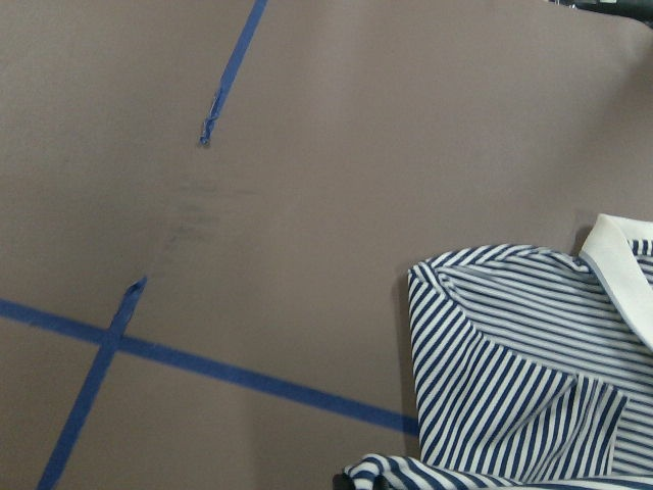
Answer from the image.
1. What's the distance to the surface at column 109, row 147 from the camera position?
13 in.
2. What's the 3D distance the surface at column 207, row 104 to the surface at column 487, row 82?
9 in.
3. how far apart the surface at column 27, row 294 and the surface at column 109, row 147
5 in.
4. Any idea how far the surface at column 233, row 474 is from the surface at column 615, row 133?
16 in.
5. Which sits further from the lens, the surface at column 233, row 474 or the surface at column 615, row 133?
The surface at column 615, row 133.
